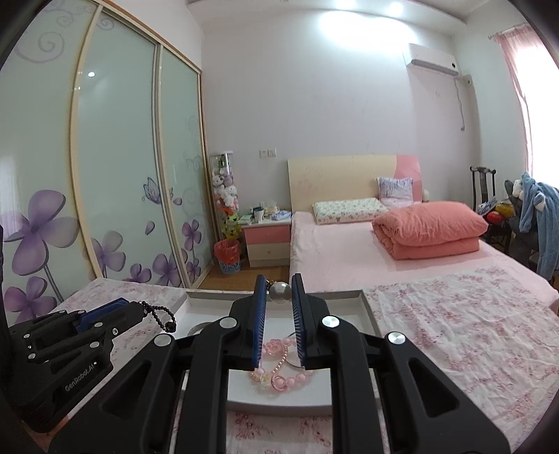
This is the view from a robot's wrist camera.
- In this image, which is closer: the surface at (180, 149) or the surface at (300, 164)?
1. the surface at (180, 149)
2. the surface at (300, 164)
- 1.
- Report the depth value at the surface at (235, 180).
1. 8.88 metres
2. 2.26 metres
3. 4.48 metres
- 2.
- what depth is the surface at (194, 109) at
1. 3.83 metres
2. 1.88 metres
- 2.
- How far does the camera sit from the surface at (413, 190)?
1. 1.97 metres
2. 5.44 metres
3. 1.19 metres
4. 3.27 metres
- 1.
